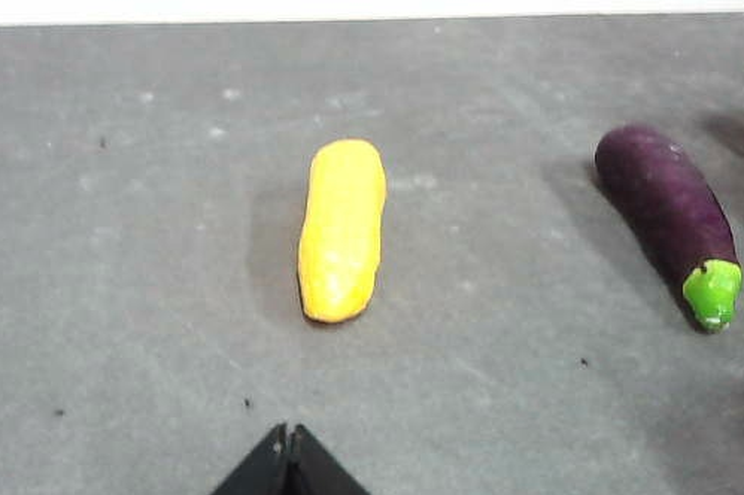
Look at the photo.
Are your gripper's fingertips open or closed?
The fingertips look closed, with their tips close together.
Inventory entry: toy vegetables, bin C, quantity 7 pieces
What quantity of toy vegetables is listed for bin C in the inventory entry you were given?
The entry lists 7 pieces.
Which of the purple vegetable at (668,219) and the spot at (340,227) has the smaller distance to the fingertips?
The spot at (340,227).
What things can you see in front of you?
I can see a long yellow object, a purple eggplant with a green end, and the dark tips of my gripper over a grey surface.
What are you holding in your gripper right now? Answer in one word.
Nothing
